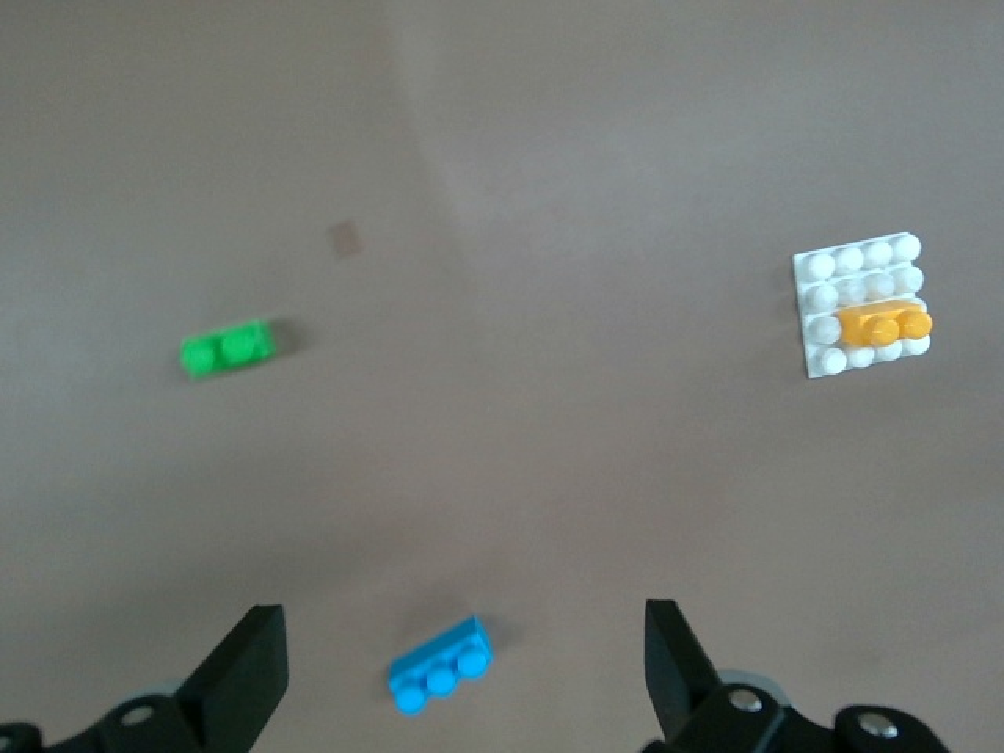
Q1. Please work out how wide the green brick at (x=223, y=349) is.
A1. 3.3 cm

Q2. How much distance separates the camera from the yellow block?
A2. The yellow block sits about 55.9 cm away.

Q3. Along whichever side is longest, how long is the blue brick at (x=441, y=667)?
A3. I make the blue brick at (x=441, y=667) about 10.3 cm.

